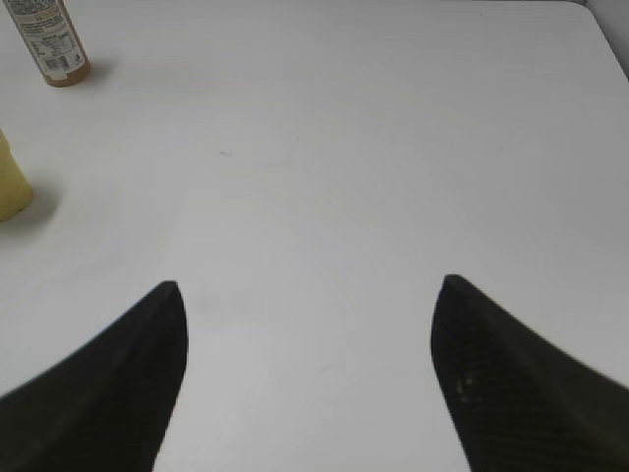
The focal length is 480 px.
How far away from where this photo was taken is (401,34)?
558 mm

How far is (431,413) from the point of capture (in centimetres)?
31.0

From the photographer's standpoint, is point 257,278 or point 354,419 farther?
point 257,278

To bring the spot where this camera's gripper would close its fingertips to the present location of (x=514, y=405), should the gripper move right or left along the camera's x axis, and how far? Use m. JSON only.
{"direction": "right", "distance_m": 0.035}

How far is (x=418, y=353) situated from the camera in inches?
13.12

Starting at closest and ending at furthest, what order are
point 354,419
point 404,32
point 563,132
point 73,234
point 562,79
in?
1. point 354,419
2. point 73,234
3. point 563,132
4. point 562,79
5. point 404,32

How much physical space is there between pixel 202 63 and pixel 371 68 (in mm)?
187

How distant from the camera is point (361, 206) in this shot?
41.0 centimetres

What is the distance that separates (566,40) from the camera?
1.778ft

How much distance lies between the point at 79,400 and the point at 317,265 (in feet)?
1.01

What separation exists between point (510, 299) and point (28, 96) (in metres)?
0.51

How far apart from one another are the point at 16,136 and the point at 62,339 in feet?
0.78

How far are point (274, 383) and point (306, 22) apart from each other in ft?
1.41

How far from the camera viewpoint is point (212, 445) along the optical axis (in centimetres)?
30.1

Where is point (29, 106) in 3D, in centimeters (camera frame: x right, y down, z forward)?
(-29.5, -11.4, 50.0)

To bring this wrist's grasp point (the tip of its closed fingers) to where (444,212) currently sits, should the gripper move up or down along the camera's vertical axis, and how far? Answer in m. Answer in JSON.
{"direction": "up", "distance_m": 0.030}

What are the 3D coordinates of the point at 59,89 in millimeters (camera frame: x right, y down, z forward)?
(-272, -135, 515)

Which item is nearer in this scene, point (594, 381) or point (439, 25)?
point (594, 381)

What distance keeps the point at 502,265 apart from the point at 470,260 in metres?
0.02

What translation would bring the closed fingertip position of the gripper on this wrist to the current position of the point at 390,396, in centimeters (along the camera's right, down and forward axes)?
(4.9, 9.1, 19.5)

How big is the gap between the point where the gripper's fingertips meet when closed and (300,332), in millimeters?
230

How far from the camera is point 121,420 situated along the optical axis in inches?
3.19

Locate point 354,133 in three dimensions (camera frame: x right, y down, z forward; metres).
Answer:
(0.036, -0.081, 0.464)

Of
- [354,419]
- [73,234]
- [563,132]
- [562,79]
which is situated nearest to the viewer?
[354,419]

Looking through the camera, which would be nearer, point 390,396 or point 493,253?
point 390,396

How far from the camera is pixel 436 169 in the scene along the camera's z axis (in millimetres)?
434

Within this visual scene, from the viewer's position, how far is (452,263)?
375 millimetres
